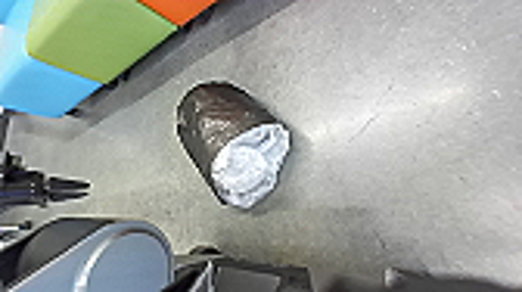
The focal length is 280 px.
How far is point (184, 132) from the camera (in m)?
0.86
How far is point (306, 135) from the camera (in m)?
0.82
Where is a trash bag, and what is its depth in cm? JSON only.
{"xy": [234, 138], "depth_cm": 71.0}
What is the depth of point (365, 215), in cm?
68.1
